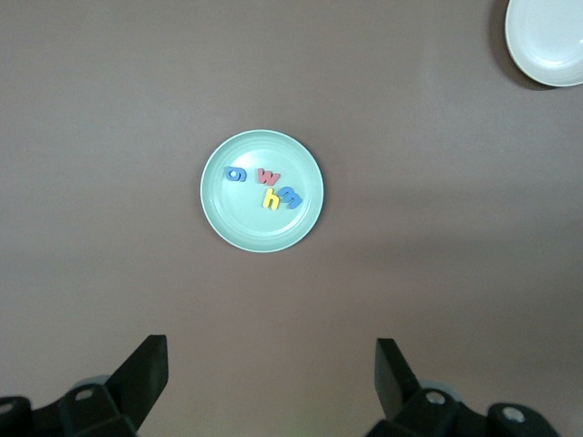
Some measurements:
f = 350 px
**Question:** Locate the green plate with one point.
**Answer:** (x=238, y=232)

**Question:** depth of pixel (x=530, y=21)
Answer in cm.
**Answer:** 55.6

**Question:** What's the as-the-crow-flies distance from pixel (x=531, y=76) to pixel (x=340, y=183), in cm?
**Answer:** 35.0

